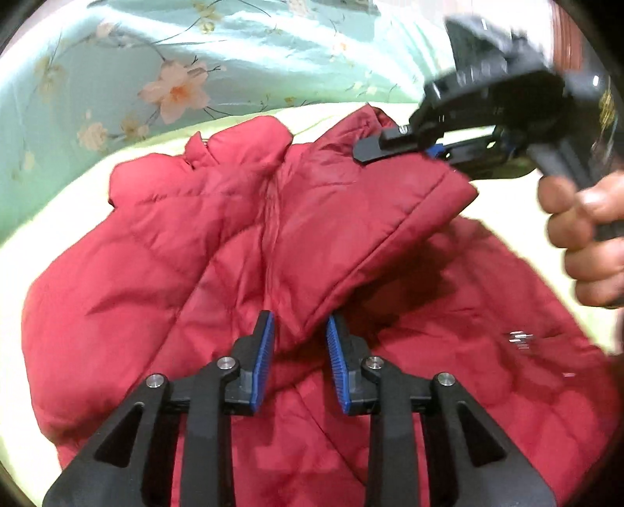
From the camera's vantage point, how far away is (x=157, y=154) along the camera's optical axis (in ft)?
0.881

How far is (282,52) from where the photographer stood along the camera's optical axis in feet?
1.032

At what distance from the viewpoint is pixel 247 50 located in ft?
0.929

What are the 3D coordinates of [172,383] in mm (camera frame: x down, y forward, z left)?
(45, 66, 45)

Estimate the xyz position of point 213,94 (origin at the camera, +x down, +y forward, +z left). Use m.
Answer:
(-0.258, 0.309, 0.144)

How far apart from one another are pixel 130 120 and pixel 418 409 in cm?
45.9

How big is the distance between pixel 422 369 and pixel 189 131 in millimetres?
431

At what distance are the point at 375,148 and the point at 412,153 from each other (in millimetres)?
21

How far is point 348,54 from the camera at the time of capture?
0.367 meters

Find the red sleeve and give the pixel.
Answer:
[363, 218]

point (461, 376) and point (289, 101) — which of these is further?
point (289, 101)

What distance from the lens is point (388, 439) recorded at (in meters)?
0.044

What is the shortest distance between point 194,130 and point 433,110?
1.232 ft

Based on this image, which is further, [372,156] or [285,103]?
[285,103]

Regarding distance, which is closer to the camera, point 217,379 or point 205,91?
point 217,379

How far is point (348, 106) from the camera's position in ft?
1.426

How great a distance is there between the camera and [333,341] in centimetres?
9.3

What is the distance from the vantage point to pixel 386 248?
97mm
